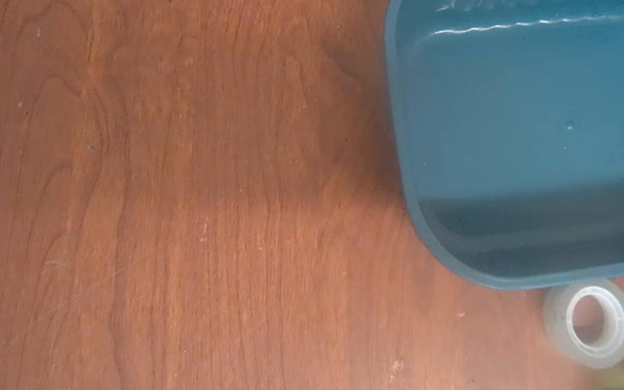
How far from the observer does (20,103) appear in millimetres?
302

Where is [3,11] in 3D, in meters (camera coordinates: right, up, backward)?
(-0.185, 0.107, -0.308)

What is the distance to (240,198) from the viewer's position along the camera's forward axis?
0.936 feet

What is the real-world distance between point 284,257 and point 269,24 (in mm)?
137

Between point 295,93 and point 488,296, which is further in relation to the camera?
point 295,93

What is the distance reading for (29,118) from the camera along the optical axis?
0.300 m

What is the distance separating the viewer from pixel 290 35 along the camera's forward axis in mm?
292

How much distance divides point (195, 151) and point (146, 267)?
0.220ft

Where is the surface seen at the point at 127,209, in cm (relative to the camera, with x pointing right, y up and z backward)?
(-10.3, -0.6, -29.0)

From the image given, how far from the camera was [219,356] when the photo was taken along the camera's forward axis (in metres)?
0.279

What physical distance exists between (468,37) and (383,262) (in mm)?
146

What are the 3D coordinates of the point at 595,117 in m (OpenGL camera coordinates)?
(0.183, 0.046, -0.266)

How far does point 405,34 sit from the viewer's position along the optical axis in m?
0.268

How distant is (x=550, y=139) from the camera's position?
0.268 m

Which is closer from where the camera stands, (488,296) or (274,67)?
(488,296)

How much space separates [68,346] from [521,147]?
28.2 centimetres

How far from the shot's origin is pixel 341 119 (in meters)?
0.284

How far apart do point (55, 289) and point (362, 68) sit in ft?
0.696

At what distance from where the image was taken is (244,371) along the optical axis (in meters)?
0.277

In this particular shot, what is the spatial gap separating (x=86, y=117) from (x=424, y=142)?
0.204 m
